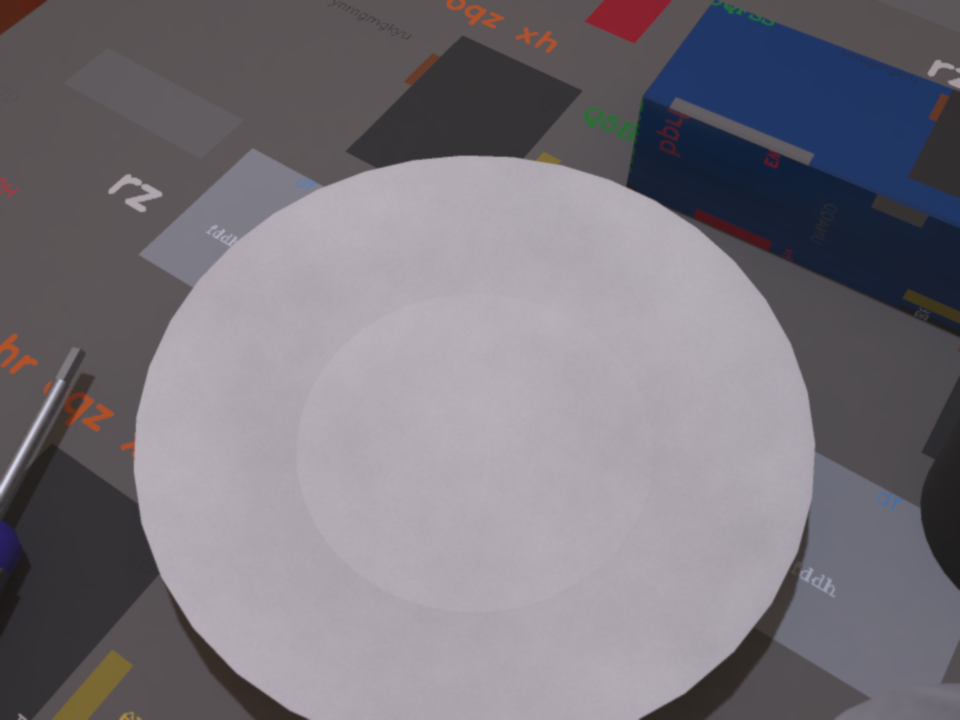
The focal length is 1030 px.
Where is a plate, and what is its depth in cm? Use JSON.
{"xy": [474, 449], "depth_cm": 25.7}
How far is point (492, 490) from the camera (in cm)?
25.1
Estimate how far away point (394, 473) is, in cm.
25.4
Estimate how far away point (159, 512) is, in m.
0.230
